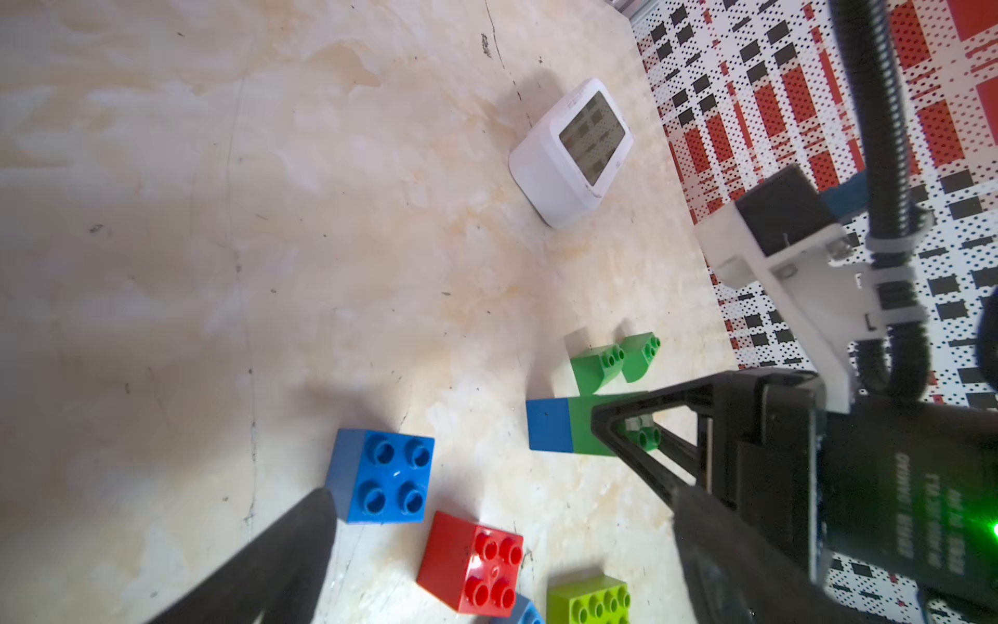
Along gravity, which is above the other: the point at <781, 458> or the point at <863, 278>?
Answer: The point at <863, 278>.
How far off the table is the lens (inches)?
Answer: 7.3 inches.
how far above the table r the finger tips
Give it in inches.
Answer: 4.1 inches.
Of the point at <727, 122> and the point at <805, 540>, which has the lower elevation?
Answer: The point at <727, 122>.
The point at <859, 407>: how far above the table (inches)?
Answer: 6.6 inches.
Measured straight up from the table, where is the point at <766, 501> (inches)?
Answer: 5.7 inches.
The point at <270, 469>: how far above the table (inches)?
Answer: 0.0 inches.
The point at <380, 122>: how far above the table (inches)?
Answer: 0.0 inches.
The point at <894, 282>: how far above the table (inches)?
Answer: 7.3 inches.
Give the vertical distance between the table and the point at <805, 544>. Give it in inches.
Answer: 6.0 inches.
